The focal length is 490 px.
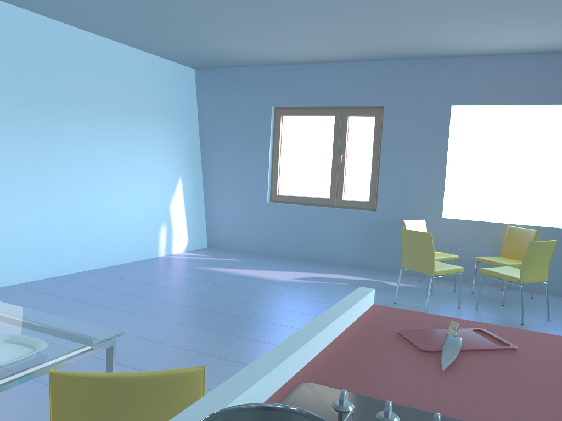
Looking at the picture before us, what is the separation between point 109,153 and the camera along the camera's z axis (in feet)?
17.4

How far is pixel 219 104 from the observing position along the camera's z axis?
6.70 meters

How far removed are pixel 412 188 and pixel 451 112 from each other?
3.12 feet

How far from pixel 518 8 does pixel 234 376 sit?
12.9 ft

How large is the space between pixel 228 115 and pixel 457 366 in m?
5.90

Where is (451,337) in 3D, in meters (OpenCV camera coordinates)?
(0.44, 0.33, 1.25)

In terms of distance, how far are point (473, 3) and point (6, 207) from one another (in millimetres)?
4208

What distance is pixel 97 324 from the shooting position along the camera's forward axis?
3450 mm

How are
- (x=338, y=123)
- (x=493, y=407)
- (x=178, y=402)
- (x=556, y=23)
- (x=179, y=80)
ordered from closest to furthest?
1. (x=493, y=407)
2. (x=178, y=402)
3. (x=556, y=23)
4. (x=338, y=123)
5. (x=179, y=80)

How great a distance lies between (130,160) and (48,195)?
1.18 metres

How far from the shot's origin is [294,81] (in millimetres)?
6206

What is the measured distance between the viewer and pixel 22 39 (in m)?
4.42

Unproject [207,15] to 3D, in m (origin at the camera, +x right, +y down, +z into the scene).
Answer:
(-0.66, -1.74, 4.35)

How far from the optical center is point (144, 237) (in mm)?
5795

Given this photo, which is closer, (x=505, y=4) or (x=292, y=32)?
(x=505, y=4)

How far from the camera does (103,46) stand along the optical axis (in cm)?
531

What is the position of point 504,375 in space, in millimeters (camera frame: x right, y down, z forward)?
(486, 359, 1060)

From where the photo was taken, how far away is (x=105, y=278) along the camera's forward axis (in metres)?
4.82

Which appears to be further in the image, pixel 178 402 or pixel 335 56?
pixel 335 56

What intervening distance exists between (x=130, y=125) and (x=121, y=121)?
158 millimetres

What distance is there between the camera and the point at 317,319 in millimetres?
1222

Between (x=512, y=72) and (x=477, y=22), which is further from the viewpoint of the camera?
(x=512, y=72)

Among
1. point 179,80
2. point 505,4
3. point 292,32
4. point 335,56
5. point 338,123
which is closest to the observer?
point 505,4
